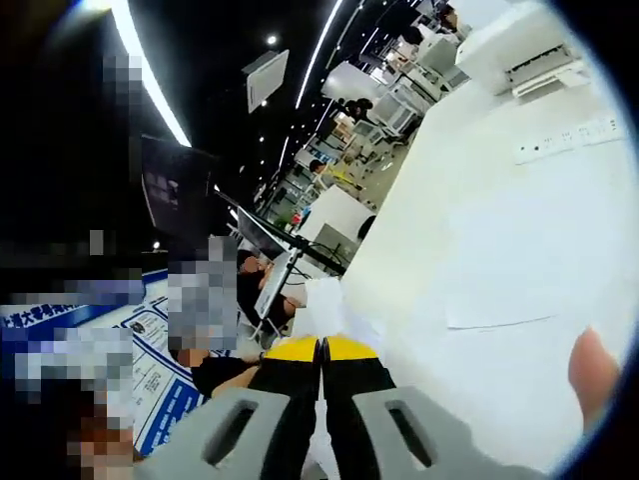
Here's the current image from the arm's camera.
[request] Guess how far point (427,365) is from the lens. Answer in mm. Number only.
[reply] 208
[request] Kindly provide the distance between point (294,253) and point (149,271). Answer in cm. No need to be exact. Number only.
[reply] 347
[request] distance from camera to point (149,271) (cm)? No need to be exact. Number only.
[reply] 266
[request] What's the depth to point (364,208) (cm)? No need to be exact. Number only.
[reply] 213
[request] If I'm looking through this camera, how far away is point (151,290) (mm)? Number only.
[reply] 2249
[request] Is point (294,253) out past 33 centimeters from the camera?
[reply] Yes.
